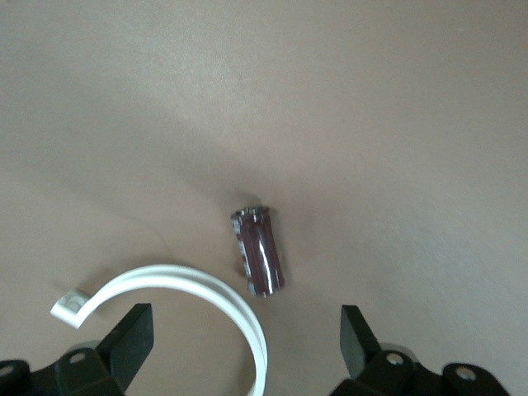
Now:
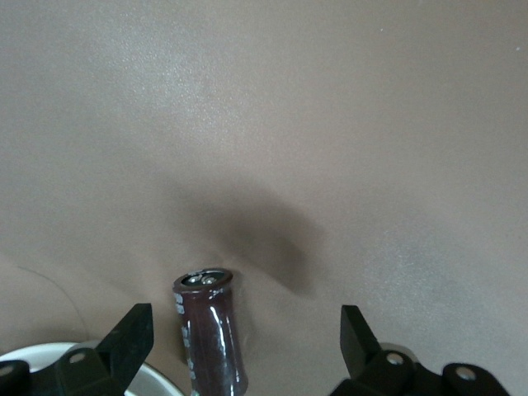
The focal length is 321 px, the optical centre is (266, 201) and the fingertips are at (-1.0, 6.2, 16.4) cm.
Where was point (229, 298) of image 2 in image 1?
[268, 222]
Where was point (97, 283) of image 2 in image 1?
[176, 222]
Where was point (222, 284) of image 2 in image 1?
[262, 212]
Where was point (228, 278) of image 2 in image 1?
[266, 209]
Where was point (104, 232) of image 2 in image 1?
[178, 187]
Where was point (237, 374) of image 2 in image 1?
[276, 274]
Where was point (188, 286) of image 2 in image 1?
[240, 215]
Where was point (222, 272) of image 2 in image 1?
[261, 207]
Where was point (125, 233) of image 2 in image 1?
[193, 187]
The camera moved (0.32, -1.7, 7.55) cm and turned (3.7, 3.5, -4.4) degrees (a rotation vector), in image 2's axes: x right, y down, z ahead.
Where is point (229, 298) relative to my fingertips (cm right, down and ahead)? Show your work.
Match in image 1: (268, 222)
Lens distortion: small
Without the rotation = (268, 222) rotated by (-3.7, -3.5, 4.4) degrees = (246, 242)
Shift in y = 242 - 298 = -56 px
Pixels from centre = 242 - 201 = 41 px
Depth = (focal length · move down - pixels from centre · move ahead) / shift = (321 · (-1.7) - 41 · 7.55) / (-56) = (-545.7 - 309.55) / (-56) = -855.25 / (-56) = 15.3 cm
Right of the camera = (x - centre x) · depth / focal length = (229 - 266) · 15.3 / 321 = -1.8 cm
Down from the camera = (y - centre y) · depth / focal length = (298 - 201) · 15.3 / 321 = 4.6 cm
From the fingertips = (right, down, depth) - fingertips = (-1.8, 4.6, 15.3) - (-1.0, 6.2, 16.4) = (-0.8, -1.6, -1.1) cm
Between the fingers? maybe
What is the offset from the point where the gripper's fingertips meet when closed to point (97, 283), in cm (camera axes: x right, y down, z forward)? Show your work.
Match in image 1: (176, 222)
Lens distortion: small
Without the rotation = (176, 222) rotated by (-3.7, -3.5, 4.4) degrees = (152, 236)
Shift in x = 152 - 97 = 55 px
Pixels from centre = 152 - 266 = -114 px
Depth = (focal length · move right - pixels from centre · move ahead) / shift = (321 · 0.32 - (-114) · 7.55) / 55 = (102.72 - (-860.7)) / 55 = 963.42 / 55 = 17.5 cm
Right of the camera = (x - centre x) · depth / focal length = (97 - 266) · 17.5 / 321 = -9.2 cm
Down from the camera = (y - centre y) · depth / focal length = (283 - 201) · 17.5 / 321 = 4.5 cm
From the fingertips = (right, down, depth) - fingertips = (-9.2, 4.5, 17.5) - (-1.0, 6.2, 16.4) = (-8.2, -1.7, 1.1) cm
Between the fingers? no
